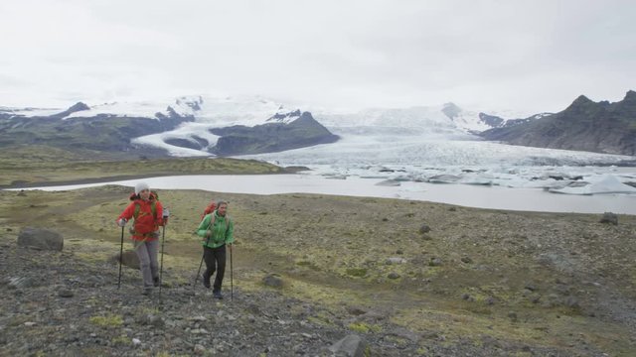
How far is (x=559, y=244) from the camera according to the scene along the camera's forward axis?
896 inches

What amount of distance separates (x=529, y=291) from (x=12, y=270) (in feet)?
57.4

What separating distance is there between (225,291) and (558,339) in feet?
33.5

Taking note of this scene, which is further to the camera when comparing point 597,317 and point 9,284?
point 597,317

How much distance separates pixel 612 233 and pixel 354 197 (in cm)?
2759

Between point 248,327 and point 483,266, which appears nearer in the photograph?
point 248,327

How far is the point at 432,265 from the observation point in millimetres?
20578

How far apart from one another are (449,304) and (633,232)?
15.0 metres

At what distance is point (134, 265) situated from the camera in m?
15.6

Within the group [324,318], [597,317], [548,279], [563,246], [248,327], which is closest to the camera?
[248,327]

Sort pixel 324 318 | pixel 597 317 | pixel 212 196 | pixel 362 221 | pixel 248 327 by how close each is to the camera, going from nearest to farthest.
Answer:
pixel 248 327 < pixel 324 318 < pixel 597 317 < pixel 362 221 < pixel 212 196

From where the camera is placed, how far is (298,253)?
23297mm

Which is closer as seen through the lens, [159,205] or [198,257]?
[159,205]

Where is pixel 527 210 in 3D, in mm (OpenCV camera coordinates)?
(21371, 3300, 46438)

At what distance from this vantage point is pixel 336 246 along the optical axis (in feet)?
79.2

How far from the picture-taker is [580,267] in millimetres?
20047

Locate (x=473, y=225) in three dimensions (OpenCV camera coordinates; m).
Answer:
(9.35, 2.84, 27.31)

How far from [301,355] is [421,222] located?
20.7 metres

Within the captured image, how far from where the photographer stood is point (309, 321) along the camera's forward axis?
1207 cm

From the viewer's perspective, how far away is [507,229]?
25.9 m

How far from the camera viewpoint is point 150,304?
414 inches

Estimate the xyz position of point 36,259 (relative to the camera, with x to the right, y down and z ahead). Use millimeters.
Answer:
(-8876, 2552, 14320)

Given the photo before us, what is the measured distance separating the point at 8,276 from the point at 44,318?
385cm
